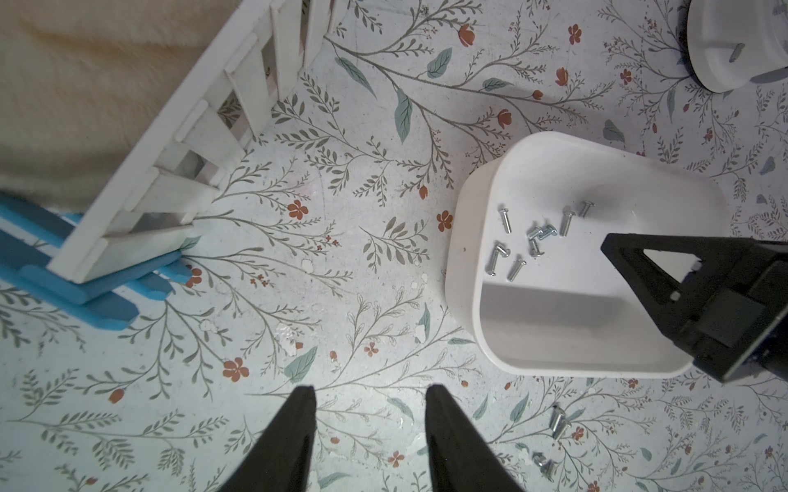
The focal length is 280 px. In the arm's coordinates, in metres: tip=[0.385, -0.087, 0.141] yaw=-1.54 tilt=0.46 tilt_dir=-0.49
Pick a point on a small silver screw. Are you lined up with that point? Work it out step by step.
Small silver screw: at (567, 212)
Spot straight below the gripper: (336, 297)
Error right in the image ~ 0.227 m
Error up in the image ~ 0.067 m
Image right, in the arm's axes = (cos(yaw), sin(yaw)) = (cos(-1.54), sin(-1.54)) = (0.031, -1.000)
Image up, in the arm's axes = (-sin(yaw), cos(yaw)) = (1.000, 0.031)
Move = error right * image right + error up * image up = 0.227 * (0.031, -1.000) + 0.067 * (1.000, 0.031) = (0.074, -0.225) m
Goal = tip + move = (0.385, -0.087) + (0.074, -0.225) = (0.459, -0.312) m
Distance to move = sqrt(0.074**2 + (-0.225)**2) = 0.237 m
Lined up (within 0.02 m)? 0.237 >= 0.02, so no
